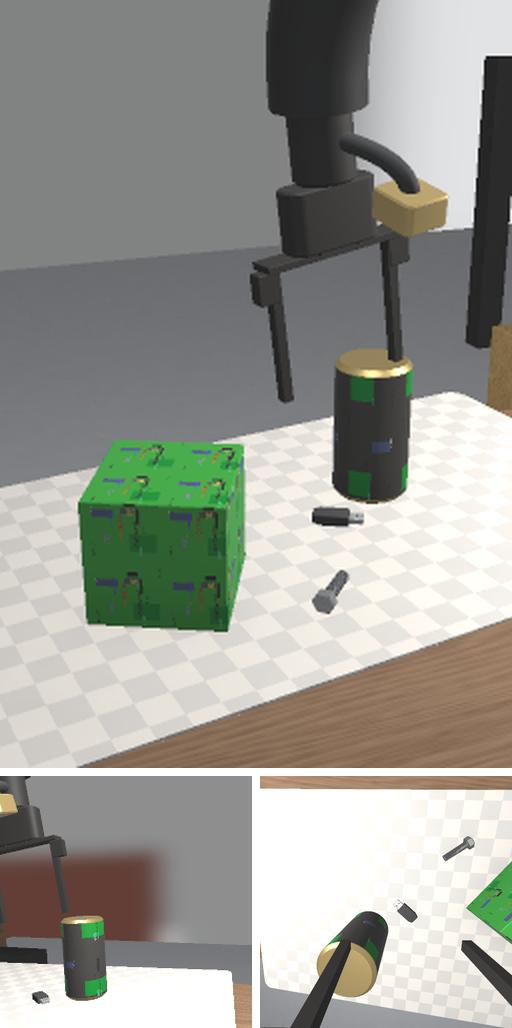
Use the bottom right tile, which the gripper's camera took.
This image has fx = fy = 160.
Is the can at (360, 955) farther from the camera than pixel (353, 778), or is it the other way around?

Pixel (353, 778) is the farther one.

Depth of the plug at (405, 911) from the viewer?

Approximately 10.2 in.

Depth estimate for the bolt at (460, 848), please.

Roughly 9.0 in from the viewpoint.

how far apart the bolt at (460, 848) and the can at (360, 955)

roughly 7.6 in

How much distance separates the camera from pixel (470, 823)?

I'd say 9.1 in.

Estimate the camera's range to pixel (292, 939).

12.1 in from the camera.

